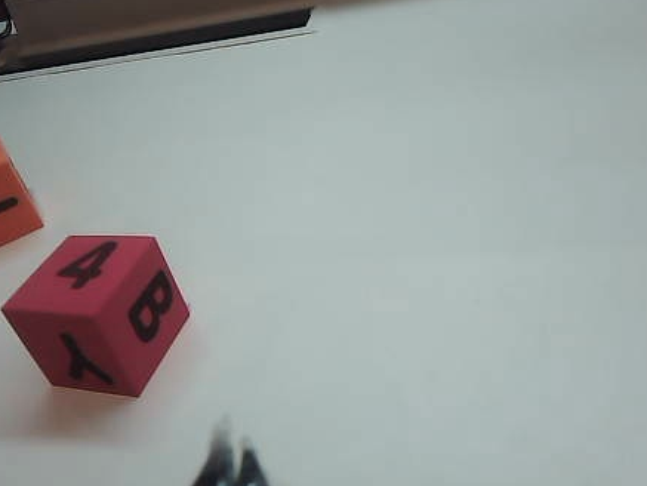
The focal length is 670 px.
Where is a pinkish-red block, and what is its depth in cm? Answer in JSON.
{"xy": [101, 311], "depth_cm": 27.4}
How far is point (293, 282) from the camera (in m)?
0.34
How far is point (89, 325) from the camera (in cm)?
27.5
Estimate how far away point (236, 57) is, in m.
0.61
